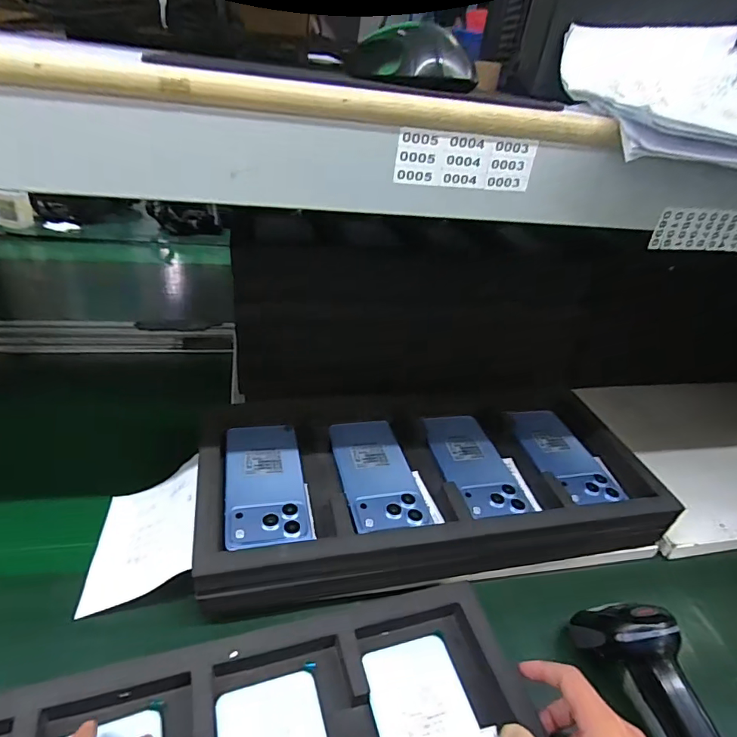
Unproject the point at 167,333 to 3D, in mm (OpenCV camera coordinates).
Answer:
(-326, -55, 768)

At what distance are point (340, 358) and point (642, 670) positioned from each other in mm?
430

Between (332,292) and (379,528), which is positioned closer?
(379,528)

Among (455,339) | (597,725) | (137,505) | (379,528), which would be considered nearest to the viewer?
(597,725)

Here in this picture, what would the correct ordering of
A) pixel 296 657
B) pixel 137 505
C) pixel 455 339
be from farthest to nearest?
pixel 455 339
pixel 137 505
pixel 296 657

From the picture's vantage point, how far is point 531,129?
0.292 meters

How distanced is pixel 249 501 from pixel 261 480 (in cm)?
2.9

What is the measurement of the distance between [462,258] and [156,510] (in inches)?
17.43

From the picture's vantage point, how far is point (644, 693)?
0.368 metres

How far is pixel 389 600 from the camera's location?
1.413 feet

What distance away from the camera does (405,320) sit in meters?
0.590

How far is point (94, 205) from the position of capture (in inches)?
45.11

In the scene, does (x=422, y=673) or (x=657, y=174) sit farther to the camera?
(x=422, y=673)

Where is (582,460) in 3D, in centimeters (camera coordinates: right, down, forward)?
(23.9, 10.4, 52.3)

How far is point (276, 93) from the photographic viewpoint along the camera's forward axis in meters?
0.261

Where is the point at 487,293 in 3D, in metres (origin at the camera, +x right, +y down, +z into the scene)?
(0.146, -0.091, 0.587)

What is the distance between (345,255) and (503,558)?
386mm

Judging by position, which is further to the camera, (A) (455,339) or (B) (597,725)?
(A) (455,339)

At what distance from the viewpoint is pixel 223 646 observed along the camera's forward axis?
36.0 cm

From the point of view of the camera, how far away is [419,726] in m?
0.340

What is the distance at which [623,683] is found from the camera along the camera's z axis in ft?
1.307

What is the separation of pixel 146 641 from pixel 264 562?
0.516ft

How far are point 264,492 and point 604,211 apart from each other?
0.362 metres
